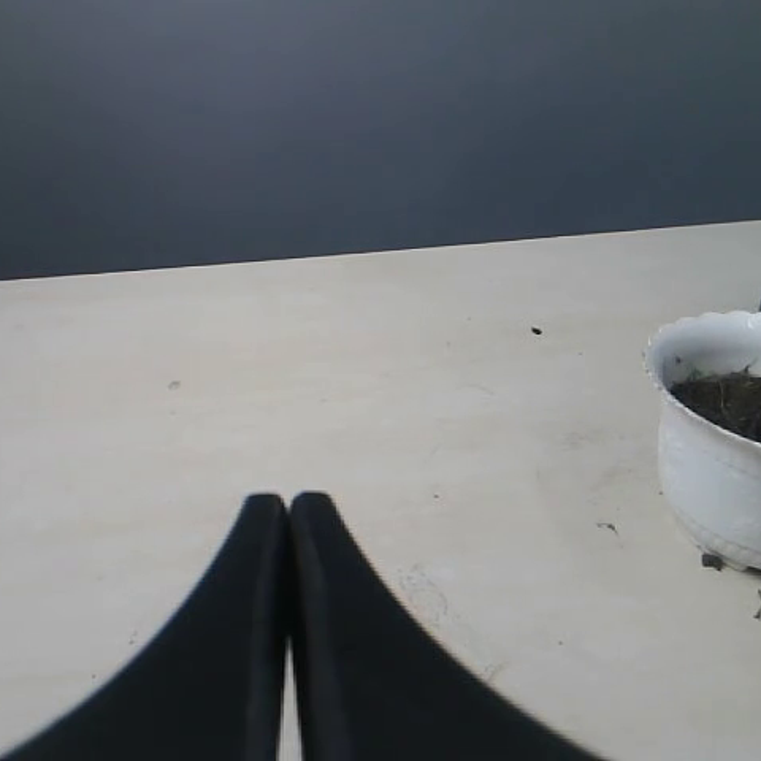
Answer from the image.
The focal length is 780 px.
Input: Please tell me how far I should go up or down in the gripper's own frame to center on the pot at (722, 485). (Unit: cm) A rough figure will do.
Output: 11 cm down
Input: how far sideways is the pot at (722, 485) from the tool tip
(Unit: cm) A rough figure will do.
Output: 20 cm right
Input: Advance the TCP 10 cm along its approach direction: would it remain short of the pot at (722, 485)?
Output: yep
